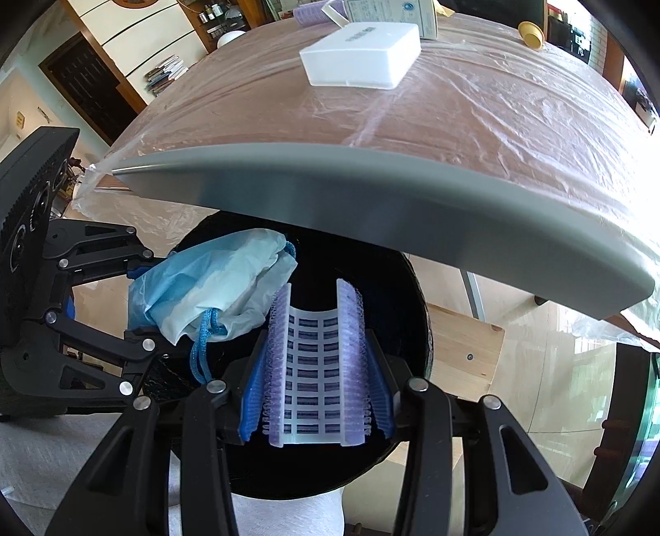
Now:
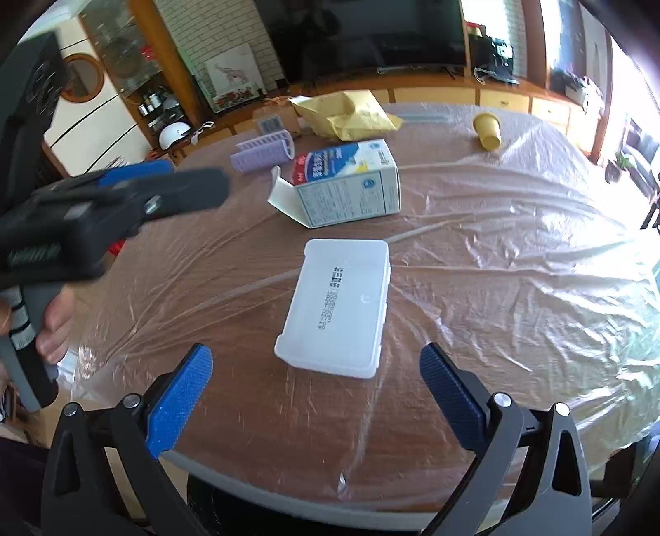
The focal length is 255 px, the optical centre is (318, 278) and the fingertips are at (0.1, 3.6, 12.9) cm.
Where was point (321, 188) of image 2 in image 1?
[368, 3]
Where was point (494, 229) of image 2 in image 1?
[523, 67]
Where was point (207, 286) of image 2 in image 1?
[246, 70]
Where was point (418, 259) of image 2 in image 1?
[448, 54]
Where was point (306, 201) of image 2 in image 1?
[354, 12]
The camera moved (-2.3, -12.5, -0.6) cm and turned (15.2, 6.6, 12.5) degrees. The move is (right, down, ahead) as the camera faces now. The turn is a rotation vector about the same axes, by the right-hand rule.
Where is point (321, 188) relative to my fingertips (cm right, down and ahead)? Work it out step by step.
In image 1: (368, 3)
Lens distortion: too large to triangulate
Estimated depth ≈ 17.2 cm
Right of the camera ≈ 0.2 cm
Down from the camera ≈ -6.4 cm
From the fingertips = (right, down, depth) − fingertips = (0.2, -6.4, 17.2) − (0.1, 3.6, 12.9) = (0.1, -10.0, 4.3) cm
Between the fingers? no
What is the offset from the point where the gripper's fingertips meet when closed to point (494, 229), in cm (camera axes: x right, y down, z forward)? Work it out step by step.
In image 1: (523, 67)
Lens distortion: too large to triangulate
Estimated depth ≈ 15.7 cm
Right of the camera ≈ 13.4 cm
Down from the camera ≈ -3.7 cm
From the fingertips = (right, down, depth) − fingertips = (13.4, -3.7, 15.7) − (0.1, 3.6, 12.9) = (13.3, -7.3, 2.8) cm
Between the fingers? no
